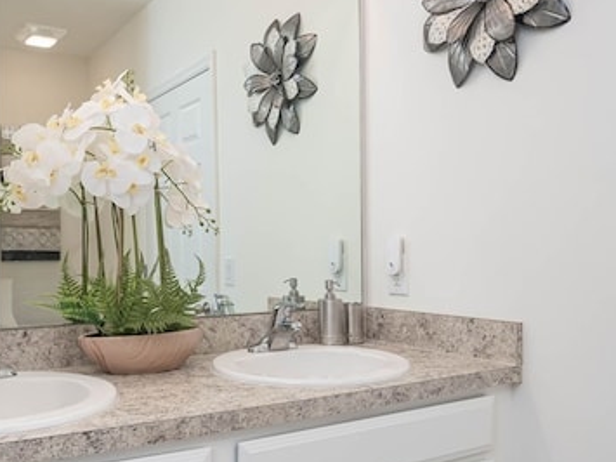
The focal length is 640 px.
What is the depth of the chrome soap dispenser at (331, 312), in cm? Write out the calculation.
Edges: (331, 279), (333, 345)
Actual span ~ 18.3 cm
Span in pixels = sqrt((333 - 331)**2 + (345 - 279)**2) = 66 px
Depth = focal length * actual span / span in pixels = 640 * 18.3 / 66 = 177.5 cm
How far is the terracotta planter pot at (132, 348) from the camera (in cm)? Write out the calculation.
Edges: (80, 347), (201, 338)
Actual span ~ 26.0 cm
Span in pixels = sqrt((201 - 80)**2 + (347 - 338)**2) = 121 px
Depth = focal length * actual span / span in pixels = 640 * 26.0 / 121 = 137.5 cm
